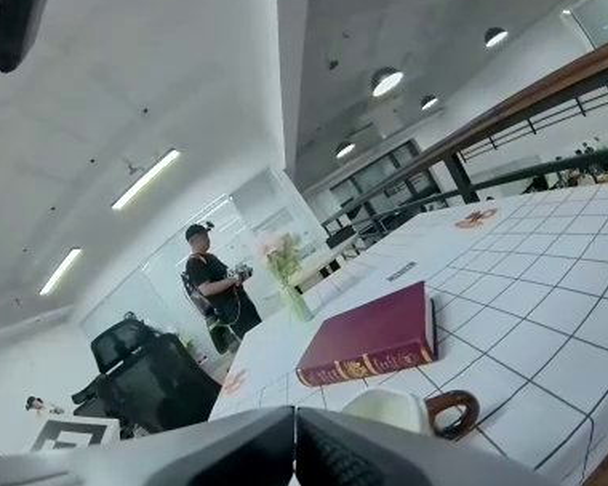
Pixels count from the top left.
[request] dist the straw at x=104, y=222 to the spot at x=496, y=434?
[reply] not in view
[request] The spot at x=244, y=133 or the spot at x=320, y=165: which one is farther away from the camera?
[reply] the spot at x=320, y=165
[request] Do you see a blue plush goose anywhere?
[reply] no
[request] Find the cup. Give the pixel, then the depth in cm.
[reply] x=396, y=408, 16.4 cm
